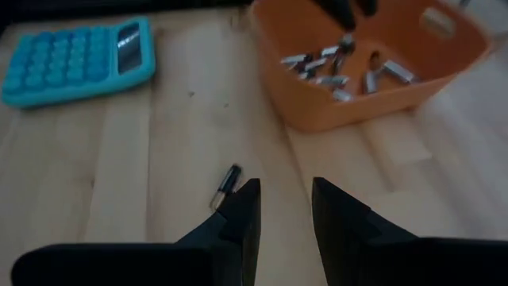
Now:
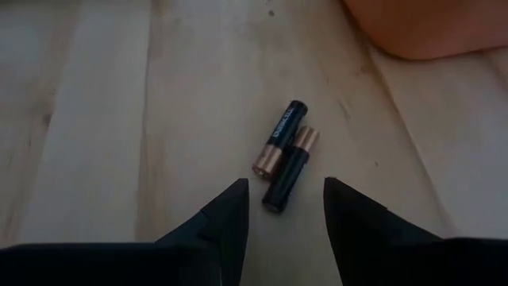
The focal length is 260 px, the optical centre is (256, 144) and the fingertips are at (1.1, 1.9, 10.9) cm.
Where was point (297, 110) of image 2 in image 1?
[234, 171]
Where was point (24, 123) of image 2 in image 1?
[78, 185]
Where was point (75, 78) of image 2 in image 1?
[106, 155]
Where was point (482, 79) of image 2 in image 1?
[354, 143]
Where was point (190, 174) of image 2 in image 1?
[174, 211]
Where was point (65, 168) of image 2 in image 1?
[104, 211]
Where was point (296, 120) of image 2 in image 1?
[234, 177]
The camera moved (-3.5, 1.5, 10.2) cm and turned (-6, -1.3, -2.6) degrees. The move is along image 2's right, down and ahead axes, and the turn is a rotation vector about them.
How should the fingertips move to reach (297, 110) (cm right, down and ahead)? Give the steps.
Same point in image 1: (234, 171)
Lens distortion: small
Without the rotation = (234, 171) rotated by (6, 1.3, 2.6) degrees = (239, 143)
Shift in x = 239 − 297 = -58 px
Pixels from centre = 239 − 256 = -17 px
Depth = (focal length × move right − pixels from centre × move ahead) / shift = (260 × (-3.5) − (-17) × 10.2) / (-58) = (-910 − (-173.4)) / (-58) = -736.6 / (-58) = 12.7 cm
Right of the camera = (x − centre x) × depth / focal length = (297 − 256) × 12.7 / 260 = 2.0 cm
Down from the camera = (y − centre y) × depth / focal length = (110 − 144) × 12.7 / 260 = -1.7 cm
Offset = (right, down, depth) − fingertips = (2.0, -1.7, 12.7) − (1.1, 1.9, 10.9) = (0.9, -3.6, 1.8) cm
Between the fingers? no
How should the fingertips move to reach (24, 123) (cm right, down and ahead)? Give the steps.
Same point in image 1: (78, 185)
Lens distortion: small
Without the rotation = (78, 185) rotated by (6, 1.3, 2.6) degrees = (87, 149)
Shift in x = 87 − 24 = 63 px
Pixels from centre = 87 − 256 = -169 px
Depth = (focal length × move right − pixels from centre × move ahead) / shift = (260 × (-3.5) − (-169) × 10.2) / 63 = (-910 − (-1723.8)) / 63 = 813.8 / 63 = 12.9 cm
Right of the camera ≈ -11.7 cm
Down from the camera ≈ -1.1 cm
Offset = (right, down, depth) − fingertips = (-11.7, -1.1, 12.9) − (1.1, 1.9, 10.9) = (-12.8, -3.0, 2.0) cm
Between the fingers? no
